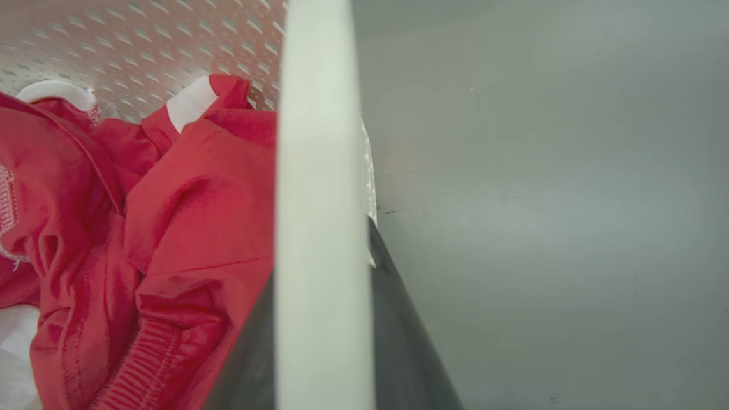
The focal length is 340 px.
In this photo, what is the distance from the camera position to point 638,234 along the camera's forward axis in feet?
0.914

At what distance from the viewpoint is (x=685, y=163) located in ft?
0.998

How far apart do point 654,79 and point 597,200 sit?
14.1 cm

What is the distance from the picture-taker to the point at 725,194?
0.958 feet

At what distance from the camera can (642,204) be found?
0.946ft

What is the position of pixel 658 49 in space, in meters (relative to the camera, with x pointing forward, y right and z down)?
(0.330, 0.276, -0.146)

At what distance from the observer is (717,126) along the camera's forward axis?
308 millimetres

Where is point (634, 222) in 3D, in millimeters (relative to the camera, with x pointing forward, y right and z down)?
(282, 216, 14)

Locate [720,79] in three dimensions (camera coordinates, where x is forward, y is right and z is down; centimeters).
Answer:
(31.6, 32.3, -11.4)

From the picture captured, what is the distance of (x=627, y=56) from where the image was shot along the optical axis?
0.333 meters

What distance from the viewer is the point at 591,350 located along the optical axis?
256 millimetres

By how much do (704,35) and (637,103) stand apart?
94 millimetres

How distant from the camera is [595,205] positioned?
286mm

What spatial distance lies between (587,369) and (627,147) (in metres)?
0.191

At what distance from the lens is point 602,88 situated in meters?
0.319

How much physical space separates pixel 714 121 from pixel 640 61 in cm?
8.2

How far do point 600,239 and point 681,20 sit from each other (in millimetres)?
238
